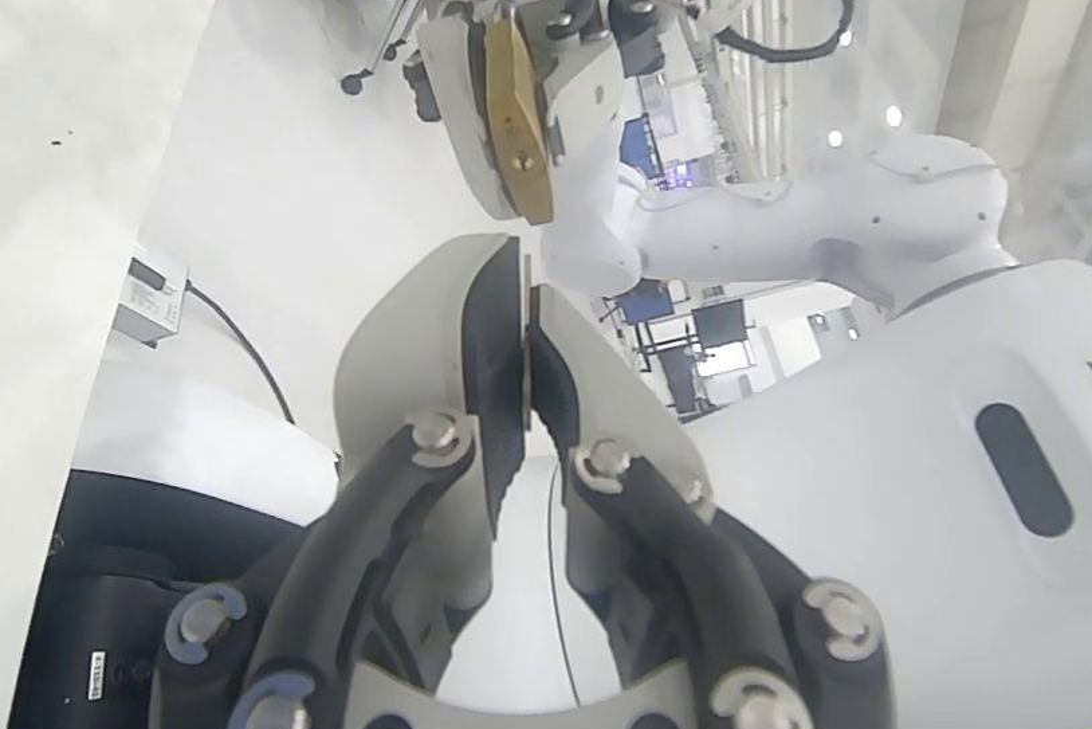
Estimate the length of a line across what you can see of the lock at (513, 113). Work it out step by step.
True size: about 5.3 cm
Edges: (497, 19), (533, 224)
Size in pixels = sqrt((533 - 497)^2 + (224 - 19)^2) = 208 px
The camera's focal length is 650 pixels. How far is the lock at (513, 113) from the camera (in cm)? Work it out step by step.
Distance from the camera = focal length * true size / size in pixels = 650 * 5.3 / 208 = 16.6 cm
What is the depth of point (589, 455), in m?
0.089
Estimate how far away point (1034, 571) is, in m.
0.296
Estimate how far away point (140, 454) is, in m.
0.596
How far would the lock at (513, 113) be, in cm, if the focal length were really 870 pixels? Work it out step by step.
Distance from the camera = focal length * true size / size in pixels = 870 * 5.3 / 208 = 22.2 cm
